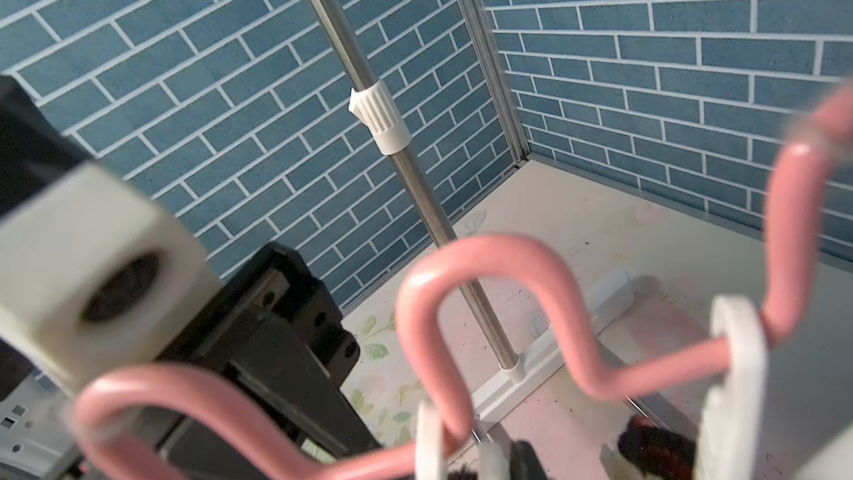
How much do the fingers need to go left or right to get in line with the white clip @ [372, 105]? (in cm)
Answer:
I'd say 6.7 centimeters left.
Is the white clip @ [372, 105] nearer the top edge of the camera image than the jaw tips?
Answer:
Yes.
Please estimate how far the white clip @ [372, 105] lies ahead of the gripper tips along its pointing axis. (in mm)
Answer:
Looks like 264 millimeters.
